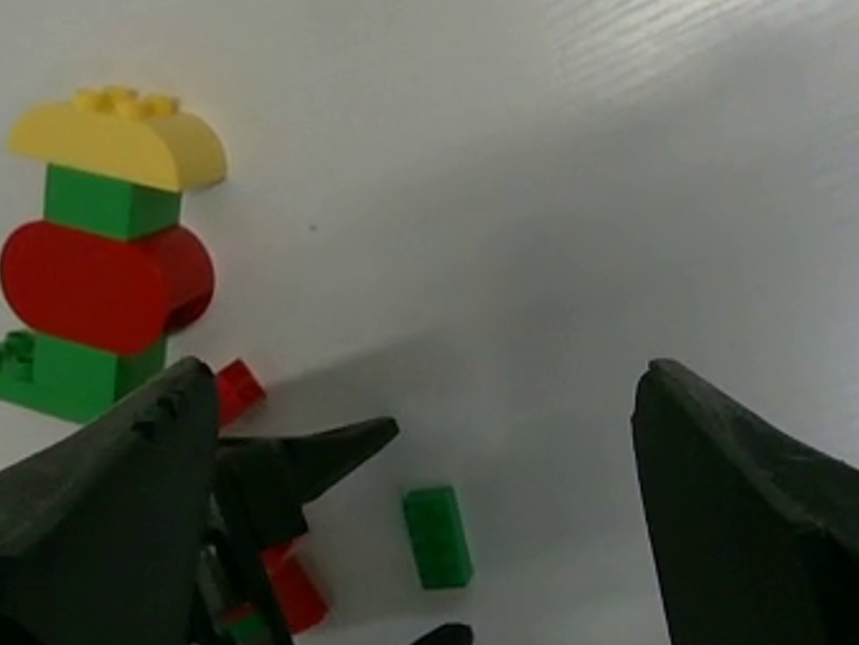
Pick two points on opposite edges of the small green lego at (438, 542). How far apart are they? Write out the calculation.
Physical span ~ 3.4 cm
Edges: (426, 488), (449, 586)
Span in the image = sqrt((449 - 426)**2 + (586 - 488)**2) = 101 px
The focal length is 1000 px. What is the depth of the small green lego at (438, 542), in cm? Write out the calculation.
Distance = focal length * physical span / span in the image = 1000 * 3.4 / 101 = 33.7 cm
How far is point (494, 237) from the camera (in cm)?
30.9
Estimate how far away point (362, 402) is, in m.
0.33
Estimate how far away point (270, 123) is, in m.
0.32
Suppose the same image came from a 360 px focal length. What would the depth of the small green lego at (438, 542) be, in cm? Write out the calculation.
Distance = focal length * physical span / span in the image = 360 * 3.4 / 101 = 12.1 cm
